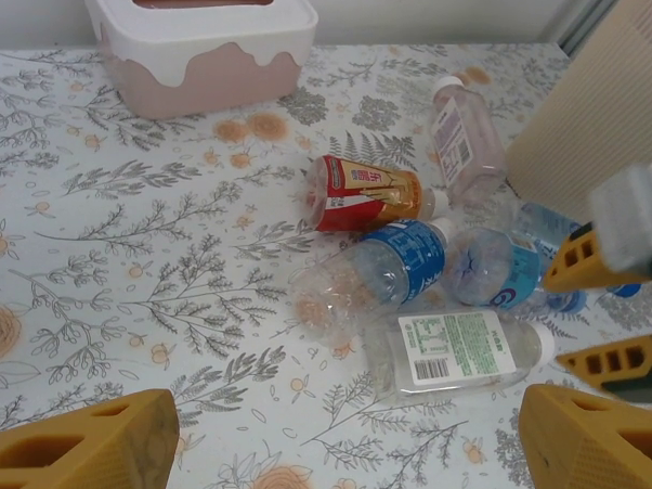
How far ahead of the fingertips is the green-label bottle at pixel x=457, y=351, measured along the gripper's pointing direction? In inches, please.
Approximately 7.7 in

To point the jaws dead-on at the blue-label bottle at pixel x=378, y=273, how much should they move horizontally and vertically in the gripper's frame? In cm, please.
2.4 cm to the right and 8.0 cm down

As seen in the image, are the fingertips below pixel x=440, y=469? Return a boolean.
False

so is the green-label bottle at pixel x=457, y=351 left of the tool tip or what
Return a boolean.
False

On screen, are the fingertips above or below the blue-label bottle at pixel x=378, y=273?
Below

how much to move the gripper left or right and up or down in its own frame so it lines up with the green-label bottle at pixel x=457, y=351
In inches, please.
3.4 in to the right and 5.5 in down

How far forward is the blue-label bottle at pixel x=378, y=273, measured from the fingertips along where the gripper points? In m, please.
Approximately 0.210 m

